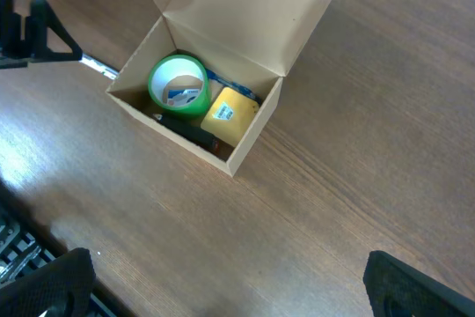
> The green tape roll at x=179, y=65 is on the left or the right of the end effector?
left
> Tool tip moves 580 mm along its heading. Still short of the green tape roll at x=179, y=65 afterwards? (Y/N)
N
